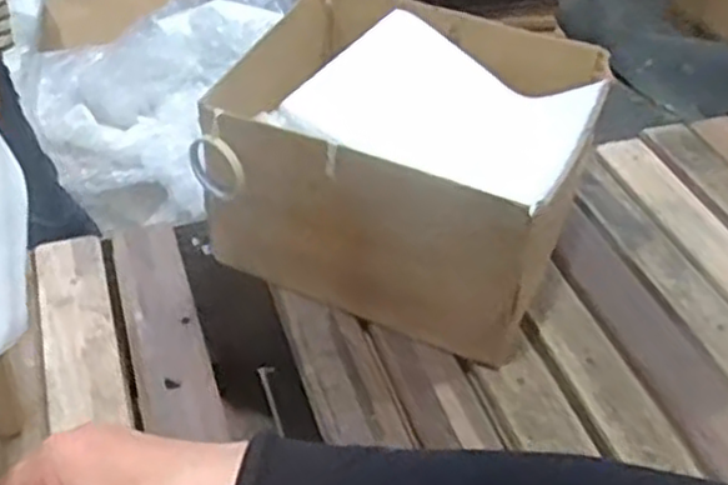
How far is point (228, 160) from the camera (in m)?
1.096
